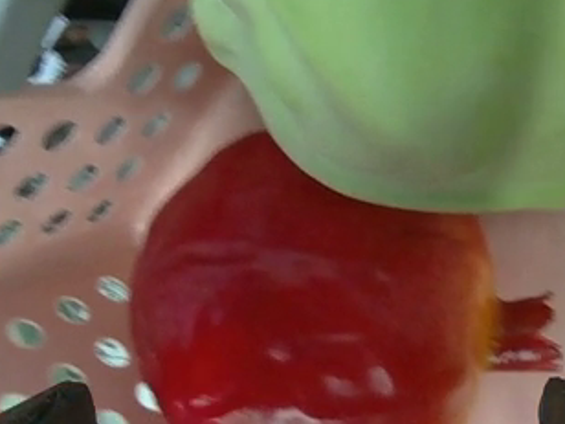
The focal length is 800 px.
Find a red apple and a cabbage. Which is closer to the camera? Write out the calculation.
Red apple: pixel (307, 333), depth: about 13.4 cm
Cabbage: pixel (527, 21), depth: about 8.4 cm
Depths: 8.4 < 13.4
Answer: cabbage
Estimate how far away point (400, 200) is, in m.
0.115
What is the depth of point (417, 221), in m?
0.138
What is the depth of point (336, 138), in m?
0.105
